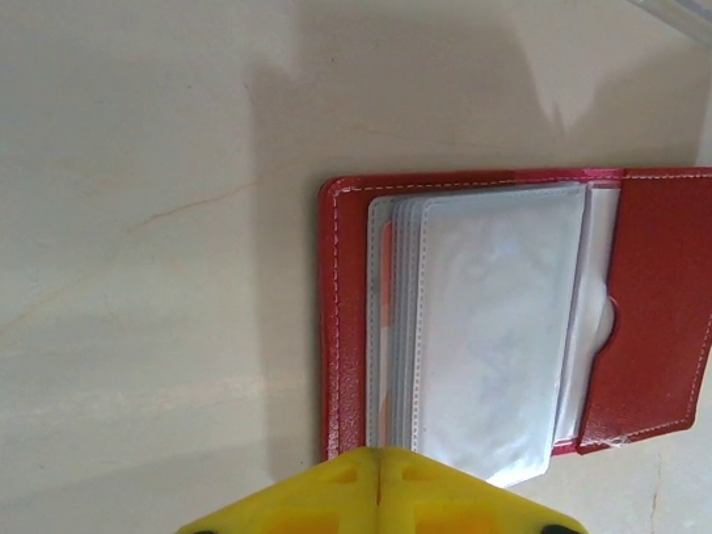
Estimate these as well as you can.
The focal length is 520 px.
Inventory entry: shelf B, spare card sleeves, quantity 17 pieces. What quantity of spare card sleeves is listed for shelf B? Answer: The entry lists 17 pieces.
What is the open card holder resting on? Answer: A pale, smooth surface.
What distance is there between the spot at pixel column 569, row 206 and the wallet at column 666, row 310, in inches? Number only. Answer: 2.8
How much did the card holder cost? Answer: The photo can't show what the card holder cost.
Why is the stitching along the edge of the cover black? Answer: The stitching along the edge of the cover is not black; it is a pale, whitish colour.
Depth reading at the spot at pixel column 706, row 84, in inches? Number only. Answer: 6.7
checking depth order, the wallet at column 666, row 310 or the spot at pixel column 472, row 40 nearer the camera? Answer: spot at pixel column 472, row 40
